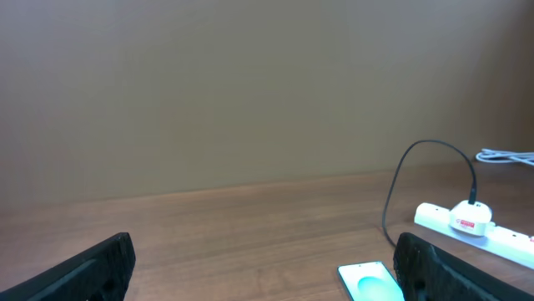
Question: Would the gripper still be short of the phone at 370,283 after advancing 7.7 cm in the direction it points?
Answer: Yes

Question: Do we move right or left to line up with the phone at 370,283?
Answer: Right

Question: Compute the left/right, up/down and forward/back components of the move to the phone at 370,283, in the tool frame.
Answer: Right: 13.7 cm, then down: 24.2 cm, then forward: 17.4 cm

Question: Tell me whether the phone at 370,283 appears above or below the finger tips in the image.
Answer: Below

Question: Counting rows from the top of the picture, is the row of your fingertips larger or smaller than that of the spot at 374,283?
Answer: Smaller

